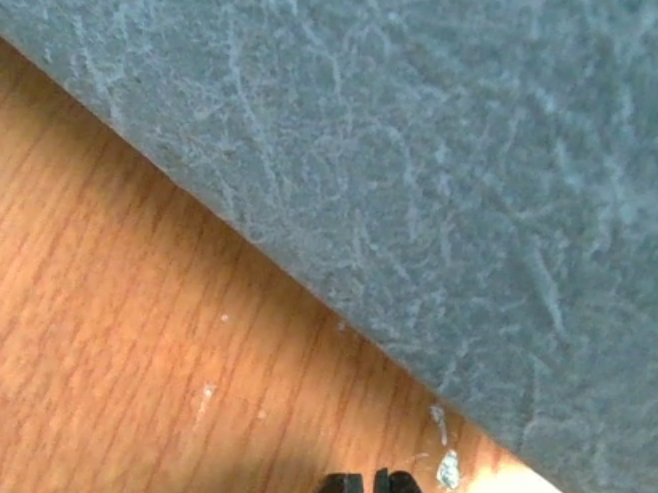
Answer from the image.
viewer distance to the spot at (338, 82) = 2.5 inches.
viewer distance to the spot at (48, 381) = 3.7 inches.
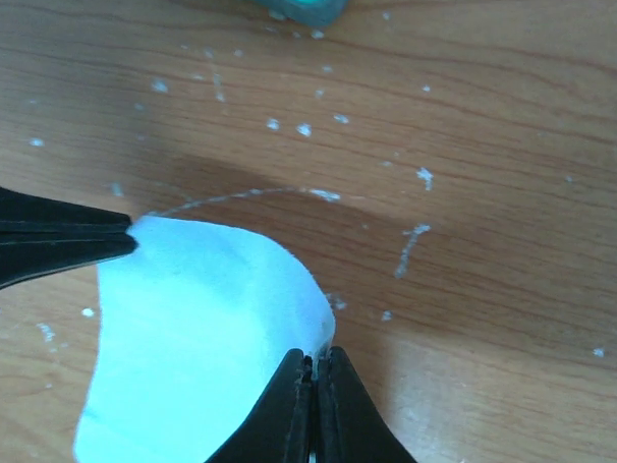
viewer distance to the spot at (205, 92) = 6.0 inches.
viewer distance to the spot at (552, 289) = 4.8 inches.
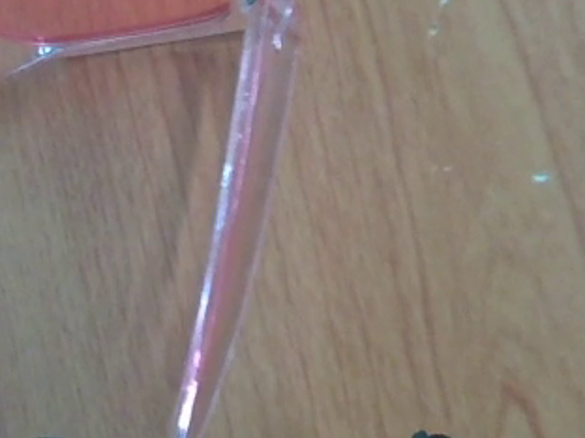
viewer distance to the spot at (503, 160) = 5.1 inches.
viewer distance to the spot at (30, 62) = 6.1 inches.
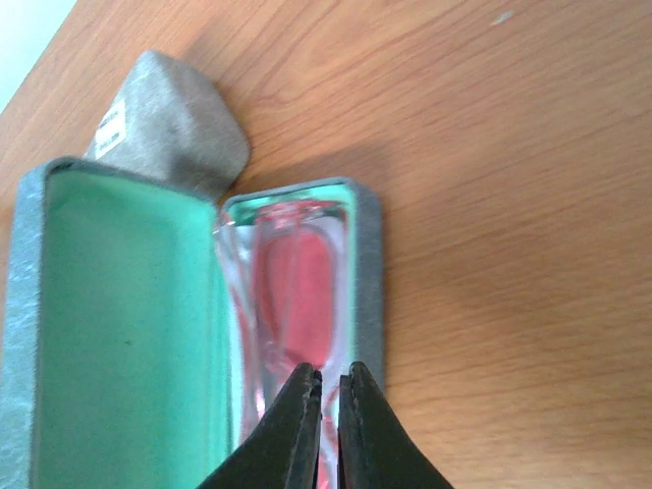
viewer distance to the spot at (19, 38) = 14.9 inches.
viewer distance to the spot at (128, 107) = 6.9 inches.
